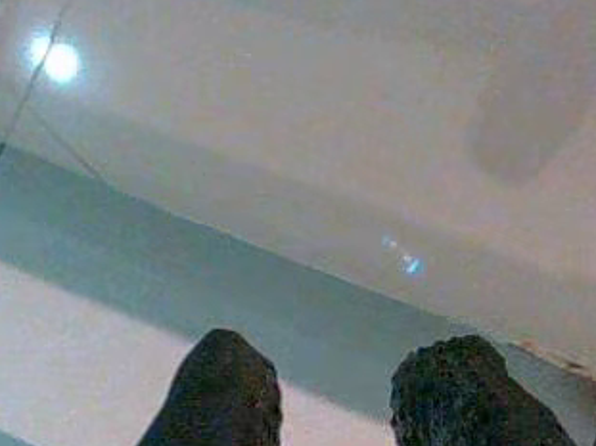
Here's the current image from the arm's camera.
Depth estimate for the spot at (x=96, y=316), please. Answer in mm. 658 mm.
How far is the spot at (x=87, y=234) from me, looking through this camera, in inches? 26.6 in.
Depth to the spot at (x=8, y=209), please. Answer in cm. 69.1 cm.
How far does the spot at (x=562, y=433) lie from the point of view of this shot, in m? 0.078 m.
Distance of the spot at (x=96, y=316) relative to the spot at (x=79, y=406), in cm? 7.8 cm.
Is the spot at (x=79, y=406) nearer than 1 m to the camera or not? Yes.
